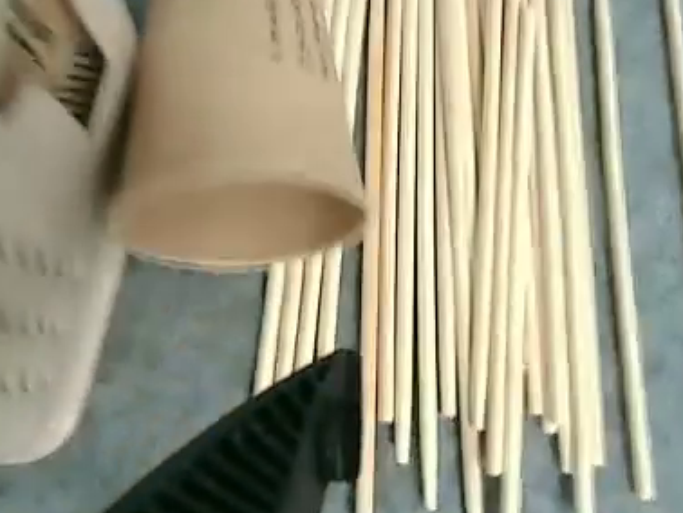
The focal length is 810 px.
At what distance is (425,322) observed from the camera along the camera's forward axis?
269 millimetres

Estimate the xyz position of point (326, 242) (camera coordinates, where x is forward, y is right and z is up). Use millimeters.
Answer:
(262, -5, 4)

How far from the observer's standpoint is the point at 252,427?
10.8 centimetres

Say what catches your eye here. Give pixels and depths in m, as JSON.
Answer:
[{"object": "wooden chopsticks", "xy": [483, 201], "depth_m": 0.277}]

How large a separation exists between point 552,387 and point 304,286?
8.8cm

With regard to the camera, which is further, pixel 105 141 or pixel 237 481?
pixel 105 141

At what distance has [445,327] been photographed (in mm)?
268

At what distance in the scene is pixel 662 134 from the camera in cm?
28.8

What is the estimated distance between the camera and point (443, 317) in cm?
26.9

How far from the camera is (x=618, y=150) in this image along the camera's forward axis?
286 millimetres

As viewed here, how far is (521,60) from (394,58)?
46 millimetres

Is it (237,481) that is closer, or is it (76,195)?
(237,481)

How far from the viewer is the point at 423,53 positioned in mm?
288

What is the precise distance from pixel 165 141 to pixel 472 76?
0.406 feet

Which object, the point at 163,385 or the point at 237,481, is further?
the point at 163,385

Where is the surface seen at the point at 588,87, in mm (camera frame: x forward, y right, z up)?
(290, 90, 62)

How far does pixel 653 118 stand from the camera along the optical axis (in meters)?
0.289

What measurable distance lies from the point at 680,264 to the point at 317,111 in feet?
0.476
